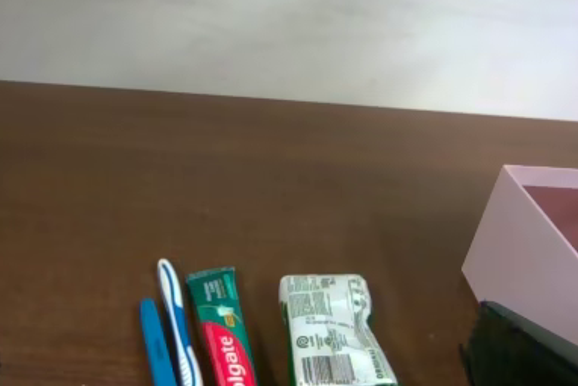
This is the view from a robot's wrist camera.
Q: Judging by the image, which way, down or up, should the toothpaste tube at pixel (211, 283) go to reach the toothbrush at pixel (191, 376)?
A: Down
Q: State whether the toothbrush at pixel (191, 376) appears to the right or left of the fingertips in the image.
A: Left
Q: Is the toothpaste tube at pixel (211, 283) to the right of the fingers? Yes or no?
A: No
